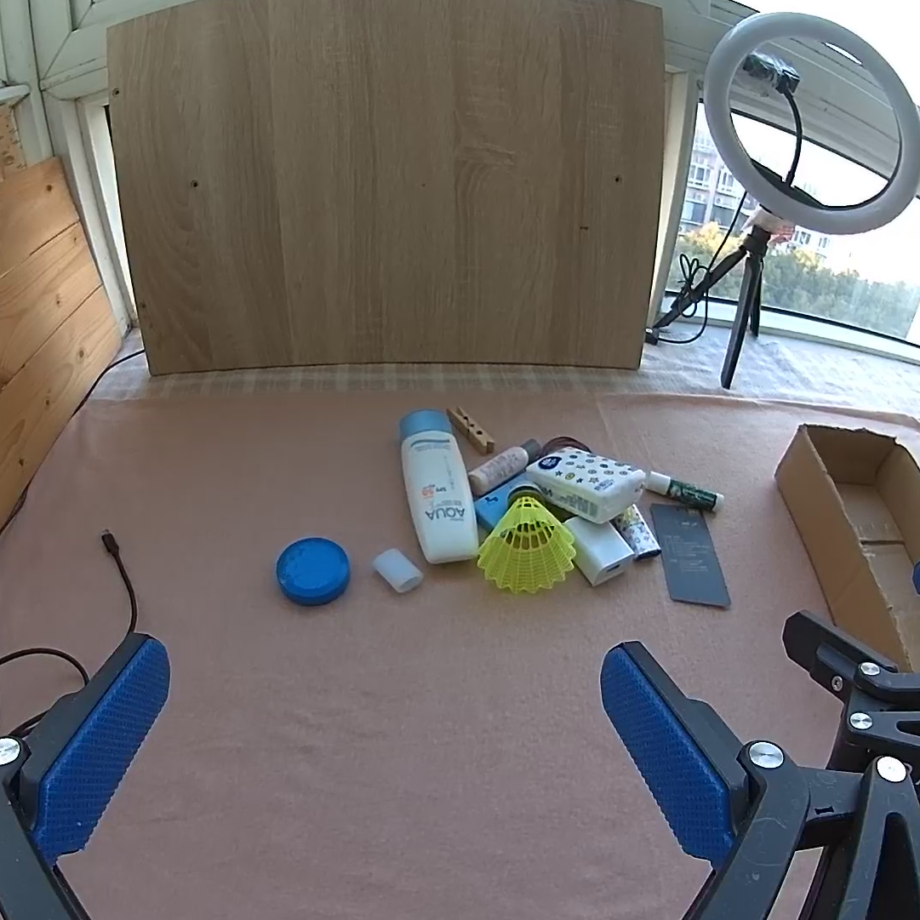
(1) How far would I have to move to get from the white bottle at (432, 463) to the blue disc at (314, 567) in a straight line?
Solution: Approximately 118 millimetres
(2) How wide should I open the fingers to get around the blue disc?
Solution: Approximately 49 millimetres
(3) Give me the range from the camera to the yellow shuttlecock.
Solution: Approximately 327 millimetres
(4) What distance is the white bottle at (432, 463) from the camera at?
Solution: Approximately 391 millimetres
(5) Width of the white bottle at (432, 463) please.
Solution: Approximately 46 millimetres
